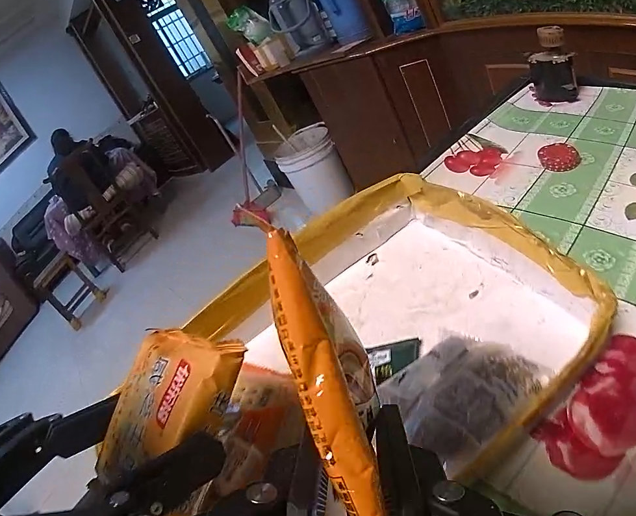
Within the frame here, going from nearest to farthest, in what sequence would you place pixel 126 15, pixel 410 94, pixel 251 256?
pixel 410 94, pixel 251 256, pixel 126 15

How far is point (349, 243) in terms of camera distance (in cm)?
29.4

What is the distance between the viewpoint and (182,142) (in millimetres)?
3552

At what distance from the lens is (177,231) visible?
2848 millimetres

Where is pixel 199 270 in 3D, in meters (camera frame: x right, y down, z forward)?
(-0.662, 0.057, 2.178)

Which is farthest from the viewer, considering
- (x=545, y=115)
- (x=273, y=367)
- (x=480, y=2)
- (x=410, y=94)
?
(x=410, y=94)

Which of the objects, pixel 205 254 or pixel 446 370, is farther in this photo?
pixel 205 254

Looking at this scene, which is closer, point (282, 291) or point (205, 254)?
point (282, 291)

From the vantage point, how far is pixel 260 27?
1624mm

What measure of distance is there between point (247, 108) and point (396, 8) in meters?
1.17

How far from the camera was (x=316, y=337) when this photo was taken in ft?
0.28

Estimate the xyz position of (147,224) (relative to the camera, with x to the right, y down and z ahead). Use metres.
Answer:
(-1.383, -0.305, 3.053)

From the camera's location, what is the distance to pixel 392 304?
260 millimetres

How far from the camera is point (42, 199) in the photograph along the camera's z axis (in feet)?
12.53

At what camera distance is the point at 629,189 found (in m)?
0.25

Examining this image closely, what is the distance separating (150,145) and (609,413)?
455.5 cm

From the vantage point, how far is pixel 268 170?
2.51 m

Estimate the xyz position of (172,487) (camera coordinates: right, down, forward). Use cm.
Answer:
(-5.1, 7.5, 11.3)

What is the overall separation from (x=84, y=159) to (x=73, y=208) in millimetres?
374

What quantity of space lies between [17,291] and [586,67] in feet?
15.43

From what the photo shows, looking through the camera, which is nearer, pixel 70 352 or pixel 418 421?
pixel 418 421

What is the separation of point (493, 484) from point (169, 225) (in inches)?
124.14

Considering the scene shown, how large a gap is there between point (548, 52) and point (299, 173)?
1539 mm
